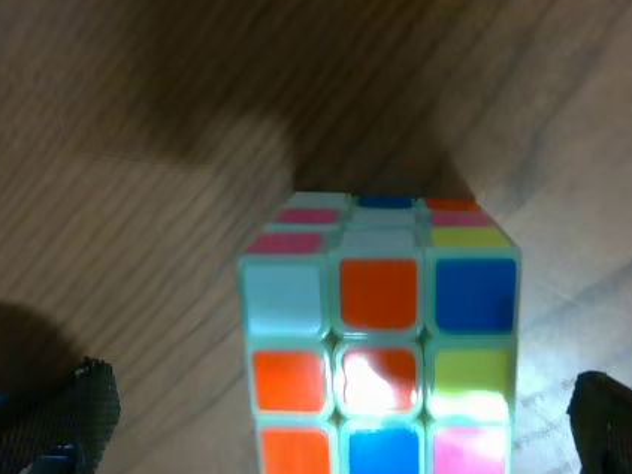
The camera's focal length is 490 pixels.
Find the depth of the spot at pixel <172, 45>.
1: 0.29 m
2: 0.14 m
2
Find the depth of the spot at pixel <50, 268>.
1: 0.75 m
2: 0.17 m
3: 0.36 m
2
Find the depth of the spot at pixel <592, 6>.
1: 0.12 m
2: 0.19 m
1
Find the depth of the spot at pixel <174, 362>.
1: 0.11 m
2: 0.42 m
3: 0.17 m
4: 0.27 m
3
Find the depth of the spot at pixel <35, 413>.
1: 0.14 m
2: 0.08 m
2
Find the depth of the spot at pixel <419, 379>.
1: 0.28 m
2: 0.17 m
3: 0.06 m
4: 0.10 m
4
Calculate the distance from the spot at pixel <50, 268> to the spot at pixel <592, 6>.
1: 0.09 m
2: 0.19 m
2
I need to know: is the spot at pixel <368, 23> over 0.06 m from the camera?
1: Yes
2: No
1
